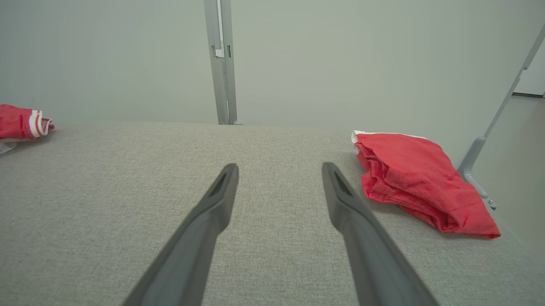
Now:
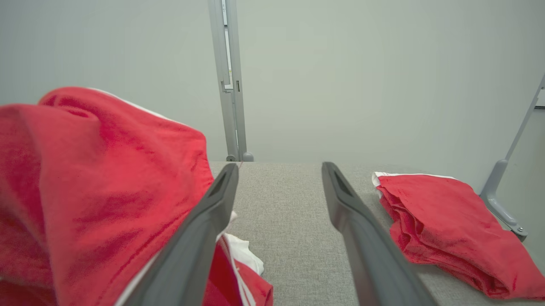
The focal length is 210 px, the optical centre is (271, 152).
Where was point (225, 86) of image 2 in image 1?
[215, 50]
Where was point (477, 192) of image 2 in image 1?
[456, 164]
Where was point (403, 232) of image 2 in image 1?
[372, 176]
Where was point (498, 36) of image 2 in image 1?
[488, 13]
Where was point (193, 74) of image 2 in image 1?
[184, 37]
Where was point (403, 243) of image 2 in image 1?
[371, 184]
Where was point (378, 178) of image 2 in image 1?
[356, 136]
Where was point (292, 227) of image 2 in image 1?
[275, 175]
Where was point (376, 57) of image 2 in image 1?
[368, 27]
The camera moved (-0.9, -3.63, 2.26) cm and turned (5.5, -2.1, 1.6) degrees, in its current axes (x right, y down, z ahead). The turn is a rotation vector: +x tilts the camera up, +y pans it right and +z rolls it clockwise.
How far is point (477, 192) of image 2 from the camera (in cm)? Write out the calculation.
In image 1: (456, 164)
Lens distortion: too large to triangulate
Depth by eye ≈ 81.5 cm
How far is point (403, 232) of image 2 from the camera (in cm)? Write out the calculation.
In image 1: (372, 176)
Lens distortion: small
Without the rotation = (372, 176) rotated by (-5.5, 2.1, -1.6) degrees = (384, 194)
Disparity in y = 194 - 232 = -38 px
Pixels from centre = 194 - 152 = 42 px
Depth = (focal length * move down - pixels from centre * move ahead) / disparity = (210 * (-3.63) - 42 * 2.26) / (-38) = (-762.3 - 94.92) / (-38) = -857.22 / (-38) = 22.6 cm
